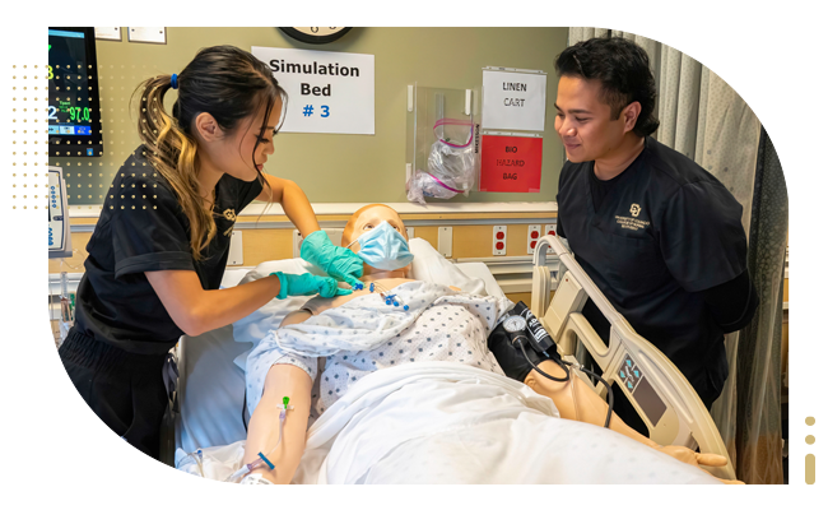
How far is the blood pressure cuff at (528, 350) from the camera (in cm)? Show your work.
Opposite edges: (512, 310), (558, 381)
Physical span ≈ 24.9 cm
Apparent span = √((558 - 512)² + (381 - 310)²) = 85 px
Focal length ≈ 500 px
Distance from the camera = focal length · physical span / apparent span = 500 · 24.9 / 85 = 146.5 cm
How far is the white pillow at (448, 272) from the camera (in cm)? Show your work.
Opposite edges: (409, 240), (486, 294)
Physical span ≈ 35.7 cm
Apparent span = √((486 - 409)² + (294 - 240)²) = 94 px
Distance from the camera = focal length · physical span / apparent span = 500 · 35.7 / 94 = 189.9 cm
